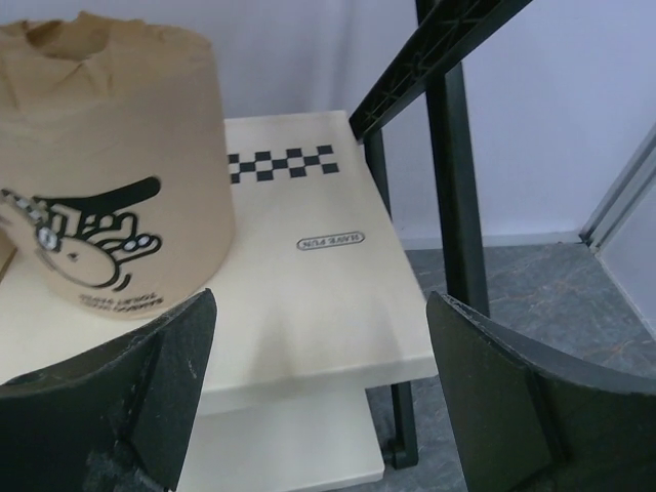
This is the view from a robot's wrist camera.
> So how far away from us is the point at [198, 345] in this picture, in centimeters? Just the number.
13.0
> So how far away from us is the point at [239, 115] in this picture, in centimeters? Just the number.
43.6
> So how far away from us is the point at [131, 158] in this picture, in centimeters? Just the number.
15.2
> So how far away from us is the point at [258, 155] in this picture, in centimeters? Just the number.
31.3
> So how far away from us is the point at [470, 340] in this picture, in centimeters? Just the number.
10.6
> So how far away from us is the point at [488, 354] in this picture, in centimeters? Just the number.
9.5
